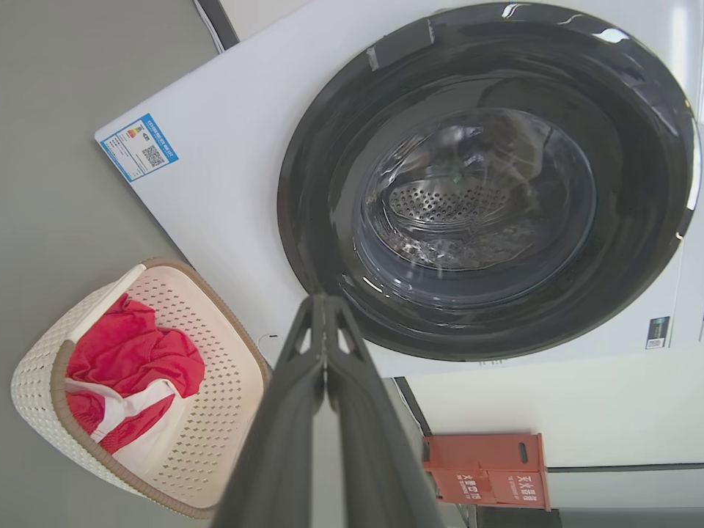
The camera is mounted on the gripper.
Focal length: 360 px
[request] the red folded stand near (484, 469) further from lens than point (232, 338)
[reply] yes
[request] In this image, is point (185, 37) over 0.4m away from the camera?
[reply] yes
[request] I'm trying to figure out if point (46, 232) or the basket near (213, 367) is closer to the camera. Which?
[reply] point (46, 232)
[request] So how far away from us is point (285, 67) in this picture?
[reply] 0.385m
[request] If I'm looking through this camera, how far away is point (674, 142)?
[reply] 0.344m
[request] Of the two, point (235, 273) and point (498, 84), which is closest to the camera?
[reply] point (498, 84)
[request] Find the distance between the red folded stand near (484, 469) and the basket near (213, 367).
[reply] 1.242m
